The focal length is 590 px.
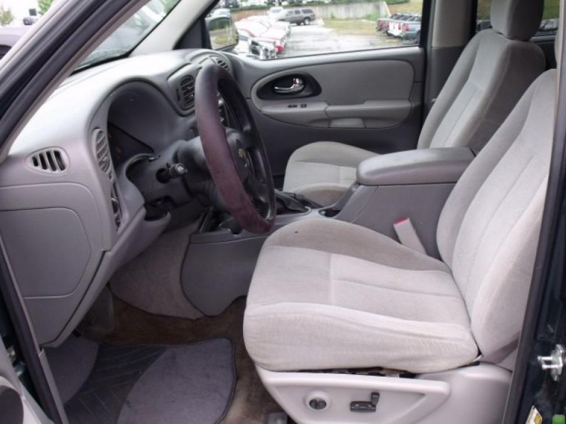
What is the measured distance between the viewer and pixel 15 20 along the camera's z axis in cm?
155

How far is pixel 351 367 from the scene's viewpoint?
1.39 m

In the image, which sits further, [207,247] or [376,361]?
[207,247]

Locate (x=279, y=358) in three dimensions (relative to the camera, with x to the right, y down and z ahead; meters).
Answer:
(-0.01, 0.34, 1.39)

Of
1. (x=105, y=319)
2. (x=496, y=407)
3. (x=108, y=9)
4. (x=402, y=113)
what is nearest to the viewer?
(x=108, y=9)

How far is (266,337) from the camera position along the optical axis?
138 cm

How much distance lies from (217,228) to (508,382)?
112 cm

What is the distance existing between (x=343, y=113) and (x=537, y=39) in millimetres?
1180

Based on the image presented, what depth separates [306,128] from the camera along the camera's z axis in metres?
3.22

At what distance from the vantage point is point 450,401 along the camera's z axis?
4.63ft

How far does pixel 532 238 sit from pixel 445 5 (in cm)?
201

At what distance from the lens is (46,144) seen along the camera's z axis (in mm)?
1434

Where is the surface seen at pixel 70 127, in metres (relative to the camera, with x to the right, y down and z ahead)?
(-0.54, -0.22, 1.50)

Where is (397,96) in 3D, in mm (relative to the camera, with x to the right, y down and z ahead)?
(615, -621, 3166)

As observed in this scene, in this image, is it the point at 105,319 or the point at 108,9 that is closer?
the point at 108,9

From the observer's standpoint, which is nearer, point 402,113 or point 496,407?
point 496,407

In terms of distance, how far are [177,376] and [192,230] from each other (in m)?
0.51

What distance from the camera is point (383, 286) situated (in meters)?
1.62

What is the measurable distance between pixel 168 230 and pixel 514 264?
1.26 metres

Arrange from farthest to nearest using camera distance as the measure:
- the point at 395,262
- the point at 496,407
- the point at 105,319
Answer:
the point at 105,319 → the point at 395,262 → the point at 496,407

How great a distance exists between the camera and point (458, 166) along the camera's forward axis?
1.91 metres

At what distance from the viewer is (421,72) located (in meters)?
3.13

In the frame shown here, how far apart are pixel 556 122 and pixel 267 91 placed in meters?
2.31
